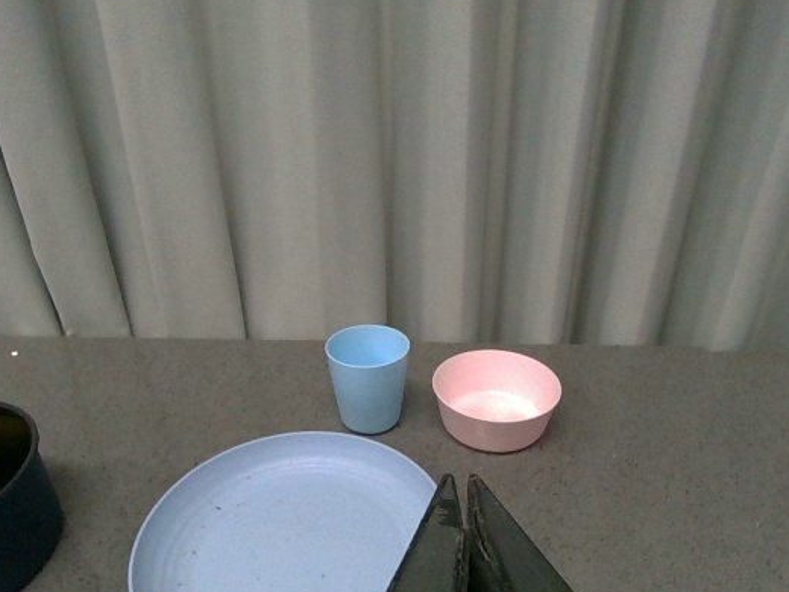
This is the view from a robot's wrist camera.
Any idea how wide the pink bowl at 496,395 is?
0.112 m

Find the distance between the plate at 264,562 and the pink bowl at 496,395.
0.290 m

